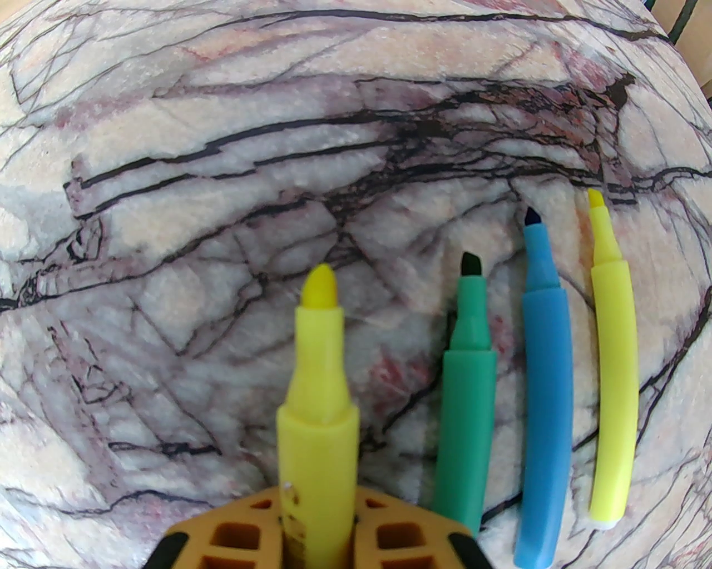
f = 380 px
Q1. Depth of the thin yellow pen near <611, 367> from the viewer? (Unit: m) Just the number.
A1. 0.089

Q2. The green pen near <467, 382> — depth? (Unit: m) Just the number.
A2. 0.086

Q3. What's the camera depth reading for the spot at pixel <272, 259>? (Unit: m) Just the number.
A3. 0.103

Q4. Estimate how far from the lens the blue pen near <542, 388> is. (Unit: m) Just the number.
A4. 0.087

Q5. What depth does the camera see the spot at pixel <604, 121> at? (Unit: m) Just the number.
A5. 0.111

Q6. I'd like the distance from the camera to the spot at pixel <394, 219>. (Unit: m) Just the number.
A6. 0.104

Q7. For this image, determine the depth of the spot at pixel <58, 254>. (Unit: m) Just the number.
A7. 0.104

